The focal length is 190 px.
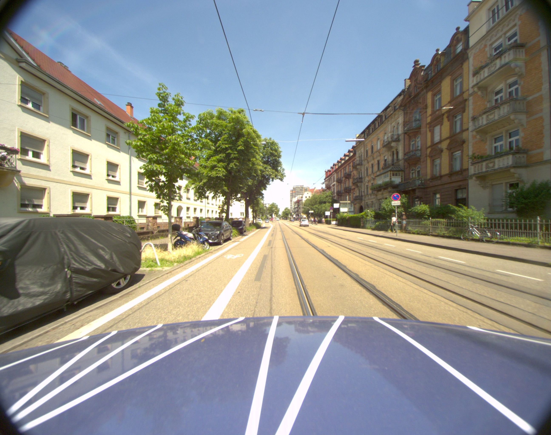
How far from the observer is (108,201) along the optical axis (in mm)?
16652

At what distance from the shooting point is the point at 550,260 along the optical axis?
6735 mm

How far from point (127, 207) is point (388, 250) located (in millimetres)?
21949

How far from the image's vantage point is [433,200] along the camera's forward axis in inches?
866

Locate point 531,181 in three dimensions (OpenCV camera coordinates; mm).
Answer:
(17274, -2549, 13099)

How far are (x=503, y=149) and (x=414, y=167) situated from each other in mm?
10365

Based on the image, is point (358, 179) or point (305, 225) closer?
point (305, 225)

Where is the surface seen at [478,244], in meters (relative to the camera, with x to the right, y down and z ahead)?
(10.86, 1.32, 10.40)

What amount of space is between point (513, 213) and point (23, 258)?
79.2 feet

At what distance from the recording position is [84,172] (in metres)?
14.6

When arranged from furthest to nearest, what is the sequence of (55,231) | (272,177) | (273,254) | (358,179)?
(358,179) > (272,177) > (273,254) > (55,231)

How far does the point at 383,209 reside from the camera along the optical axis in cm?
2344

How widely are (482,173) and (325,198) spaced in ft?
127

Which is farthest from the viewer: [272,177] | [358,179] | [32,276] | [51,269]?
[358,179]

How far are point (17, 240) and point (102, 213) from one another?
55.4 ft

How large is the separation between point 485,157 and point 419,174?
11588mm

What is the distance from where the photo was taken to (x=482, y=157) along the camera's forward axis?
1546 centimetres

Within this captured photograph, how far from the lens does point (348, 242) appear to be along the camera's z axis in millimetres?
13008

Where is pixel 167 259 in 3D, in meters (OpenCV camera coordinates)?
(-4.49, 1.62, 7.95)

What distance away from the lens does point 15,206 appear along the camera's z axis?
420 inches

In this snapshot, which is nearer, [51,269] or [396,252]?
[51,269]

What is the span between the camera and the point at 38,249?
2.99m

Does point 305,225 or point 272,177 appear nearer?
point 272,177
